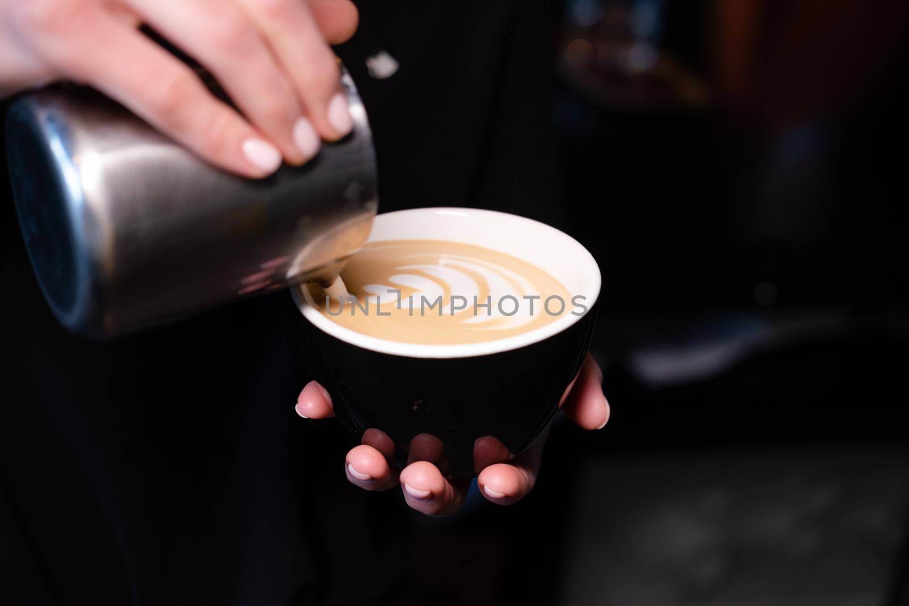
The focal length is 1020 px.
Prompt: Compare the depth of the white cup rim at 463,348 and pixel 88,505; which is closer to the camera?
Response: the white cup rim at 463,348

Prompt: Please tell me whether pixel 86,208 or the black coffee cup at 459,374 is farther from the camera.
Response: the black coffee cup at 459,374

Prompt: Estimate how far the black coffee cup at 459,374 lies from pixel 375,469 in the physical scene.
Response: 5.7 centimeters

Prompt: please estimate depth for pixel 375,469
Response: 35.5 centimeters

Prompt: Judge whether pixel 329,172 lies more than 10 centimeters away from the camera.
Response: yes

